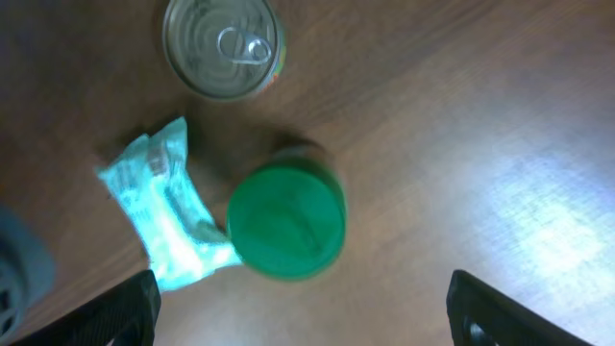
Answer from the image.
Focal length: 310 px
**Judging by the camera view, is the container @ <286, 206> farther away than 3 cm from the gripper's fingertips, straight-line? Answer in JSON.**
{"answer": true}

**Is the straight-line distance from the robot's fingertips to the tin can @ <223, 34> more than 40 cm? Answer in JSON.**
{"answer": false}

